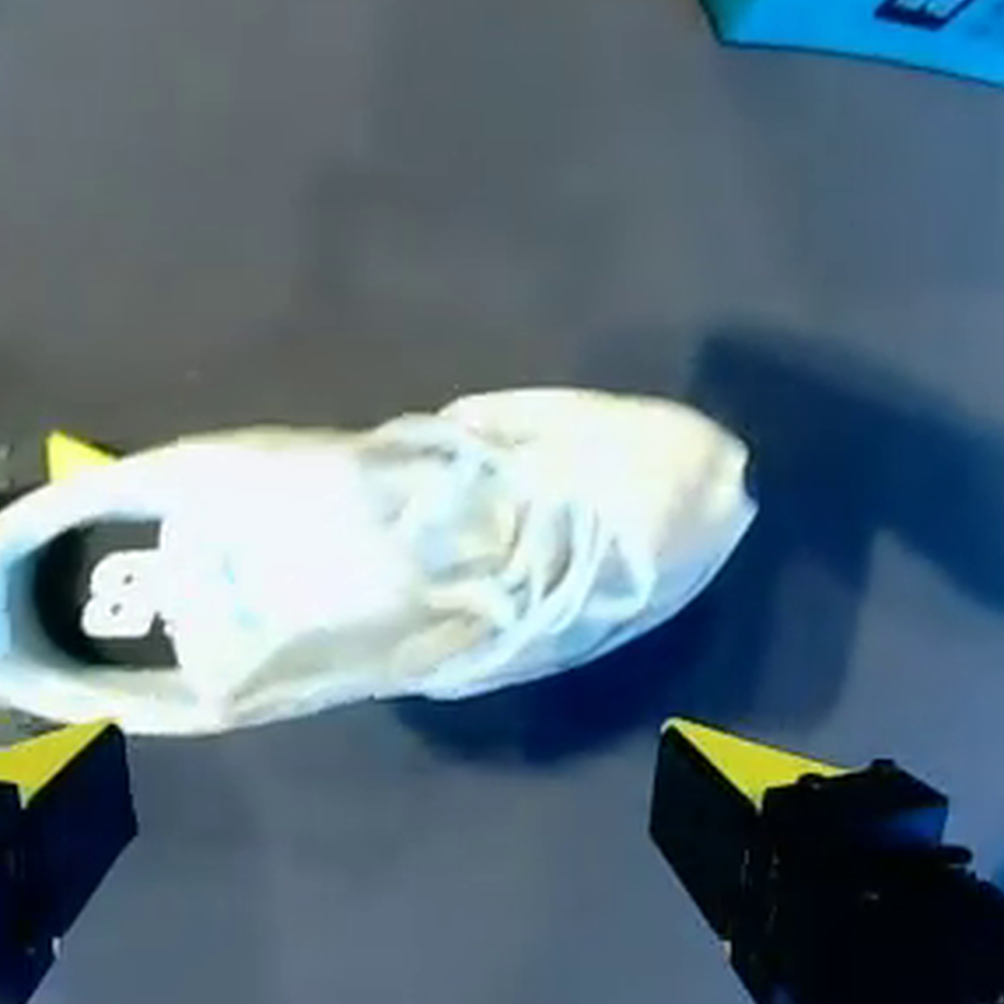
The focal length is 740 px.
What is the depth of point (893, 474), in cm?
30.3
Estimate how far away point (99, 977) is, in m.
0.29
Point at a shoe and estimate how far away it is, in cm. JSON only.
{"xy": [348, 568], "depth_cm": 21.2}
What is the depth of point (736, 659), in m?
0.30
